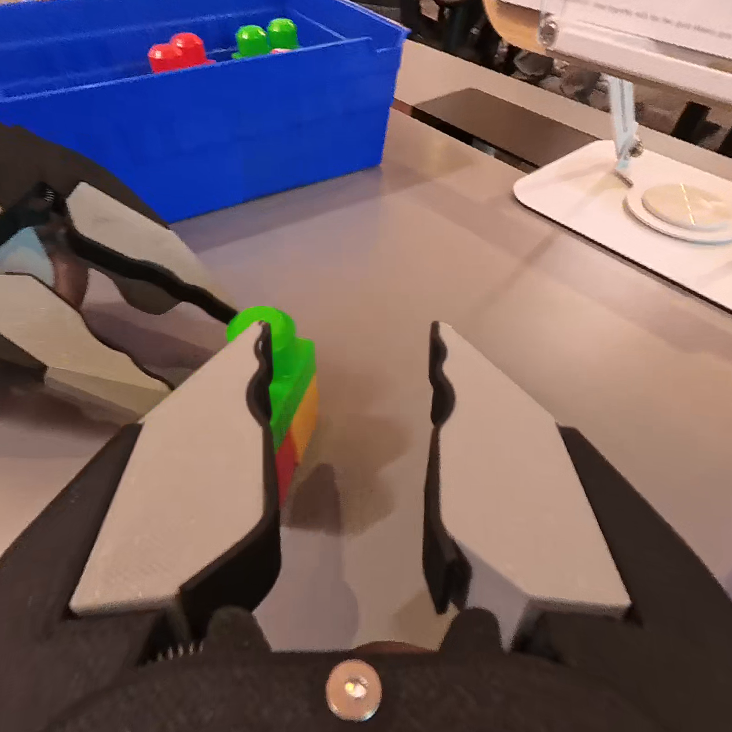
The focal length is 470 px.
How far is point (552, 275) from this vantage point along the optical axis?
0.326 meters

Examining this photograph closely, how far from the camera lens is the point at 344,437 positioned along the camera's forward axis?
235mm

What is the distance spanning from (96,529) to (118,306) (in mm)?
258

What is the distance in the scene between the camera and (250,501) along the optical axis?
0.247 ft

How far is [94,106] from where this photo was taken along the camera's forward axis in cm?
26.8

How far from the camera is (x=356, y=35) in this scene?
1.299 ft

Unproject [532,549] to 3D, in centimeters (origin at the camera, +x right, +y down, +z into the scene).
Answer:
(2.5, 2.7, 7.0)

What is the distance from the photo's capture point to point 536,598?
2.48 inches

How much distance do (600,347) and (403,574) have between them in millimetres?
182

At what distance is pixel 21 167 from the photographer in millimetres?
187

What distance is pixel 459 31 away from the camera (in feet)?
3.958

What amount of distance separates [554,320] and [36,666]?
29.6 centimetres

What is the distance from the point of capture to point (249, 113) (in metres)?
0.323

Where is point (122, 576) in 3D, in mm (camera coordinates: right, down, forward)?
(-34, 29, 63)

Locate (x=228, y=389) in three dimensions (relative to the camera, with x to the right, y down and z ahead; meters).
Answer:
(-0.030, 0.005, 0.101)

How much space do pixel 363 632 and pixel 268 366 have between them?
0.387 ft

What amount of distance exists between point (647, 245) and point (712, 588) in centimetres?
34.3
